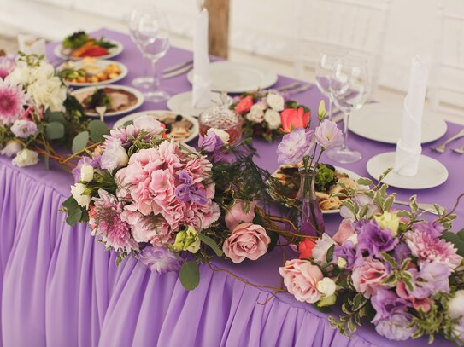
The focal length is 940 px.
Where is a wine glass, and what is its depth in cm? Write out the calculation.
Pixel: (349, 99)
Edge pixels: (343, 162), (352, 55)
Span in the image = √((352 − 343)² + (162 − 55)²) = 107 px
Actual span ≈ 22.2 cm
Distance = focal length × actual span / span in the image = 940 × 22.2 / 107 = 195.0 cm
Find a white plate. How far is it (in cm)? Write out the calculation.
Pixel: (391, 124)
Edge pixels: (349, 120), (446, 128)
Span in the image = √((446 − 349)² + (128 − 120)²) = 97 px
Actual span ≈ 22.7 cm
Distance = focal length × actual span / span in the image = 940 × 22.7 / 97 = 220.0 cm
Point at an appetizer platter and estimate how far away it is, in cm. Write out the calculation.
Pixel: (321, 185)
Edge pixels: (273, 176), (362, 187)
Span in the image = √((362 − 273)² + (187 − 176)²) = 90 px
Actual span ≈ 18.0 cm
Distance = focal length × actual span / span in the image = 940 × 18.0 / 90 = 188.0 cm
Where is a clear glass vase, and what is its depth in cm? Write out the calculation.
Pixel: (307, 206)
Edge pixels: (305, 167), (308, 235)
Span in the image = √((308 − 305)² + (235 − 167)²) = 68 px
Actual span ≈ 12.5 cm
Distance = focal length × actual span / span in the image = 940 × 12.5 / 68 = 172.8 cm
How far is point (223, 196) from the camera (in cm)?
171.5
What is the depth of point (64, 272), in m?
2.013
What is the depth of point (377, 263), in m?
1.516
